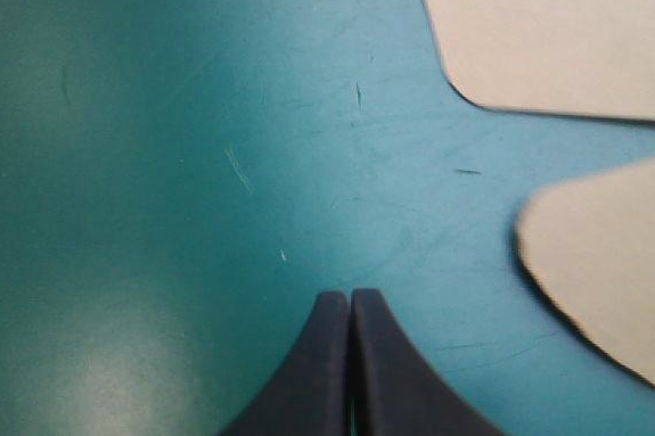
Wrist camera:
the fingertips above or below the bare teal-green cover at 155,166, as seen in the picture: below
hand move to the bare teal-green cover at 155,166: 69 millimetres to the left; 6 millimetres up; 93 millimetres forward
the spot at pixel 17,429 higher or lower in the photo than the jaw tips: lower
